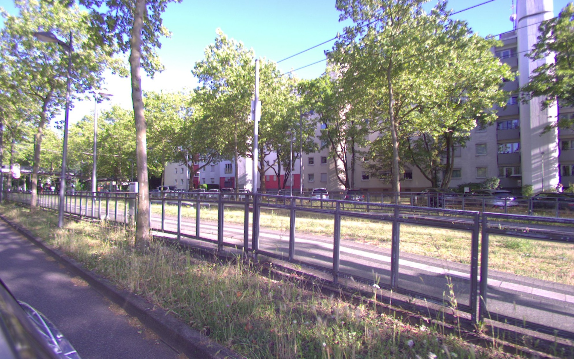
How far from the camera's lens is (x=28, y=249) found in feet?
23.9

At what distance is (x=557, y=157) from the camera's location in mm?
29269

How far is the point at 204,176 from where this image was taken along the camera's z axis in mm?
67224

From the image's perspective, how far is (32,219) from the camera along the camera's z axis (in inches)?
487

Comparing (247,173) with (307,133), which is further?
(247,173)

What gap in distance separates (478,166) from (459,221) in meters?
31.8

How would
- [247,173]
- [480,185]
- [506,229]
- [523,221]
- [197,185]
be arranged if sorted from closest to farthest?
[506,229] → [523,221] → [480,185] → [247,173] → [197,185]

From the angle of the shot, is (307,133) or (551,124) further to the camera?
(307,133)

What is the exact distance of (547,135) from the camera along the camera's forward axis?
2964 centimetres

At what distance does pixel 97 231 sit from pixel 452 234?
993 cm

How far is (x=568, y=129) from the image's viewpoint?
3175cm

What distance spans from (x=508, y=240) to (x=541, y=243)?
95 centimetres

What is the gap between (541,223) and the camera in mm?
10625

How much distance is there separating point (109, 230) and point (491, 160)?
4070 cm

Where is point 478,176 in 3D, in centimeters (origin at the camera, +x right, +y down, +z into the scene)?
(2408, -26, 3660)

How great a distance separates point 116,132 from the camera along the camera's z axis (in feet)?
127

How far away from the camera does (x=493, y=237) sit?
8331mm

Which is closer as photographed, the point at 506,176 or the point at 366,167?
the point at 506,176

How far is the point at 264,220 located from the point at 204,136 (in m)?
17.1

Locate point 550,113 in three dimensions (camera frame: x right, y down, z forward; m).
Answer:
(26.60, -6.26, 29.58)

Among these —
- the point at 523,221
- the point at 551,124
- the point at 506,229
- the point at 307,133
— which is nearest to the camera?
the point at 506,229

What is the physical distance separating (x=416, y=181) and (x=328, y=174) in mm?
11990

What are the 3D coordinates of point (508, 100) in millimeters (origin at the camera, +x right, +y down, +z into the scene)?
(14377, -4793, 19006)
